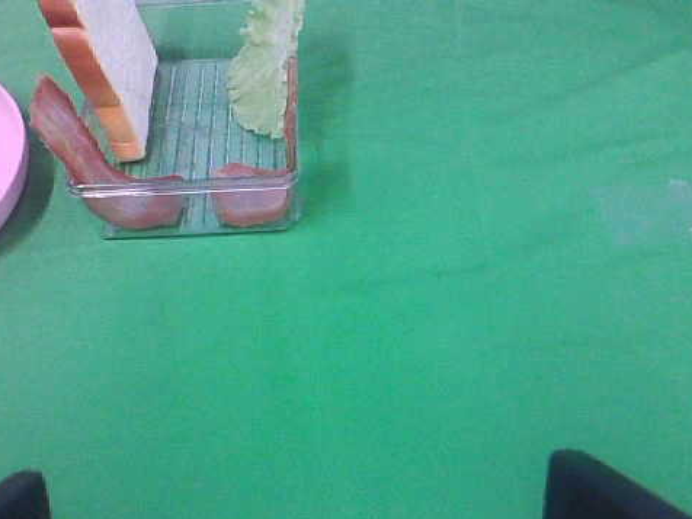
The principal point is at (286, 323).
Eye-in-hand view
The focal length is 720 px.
What would the camera-frame (x right, y up, z forward) coordinates of the bread be, in inches, if you shifted the origin to the gripper's fingertips?
-4.1, 7.5, 11.8
What translation, in inches, carries the fingertip point onto the bacon strip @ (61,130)? Express it along the camera axes: x right, y up, z forward.
-4.8, 5.3, 10.8
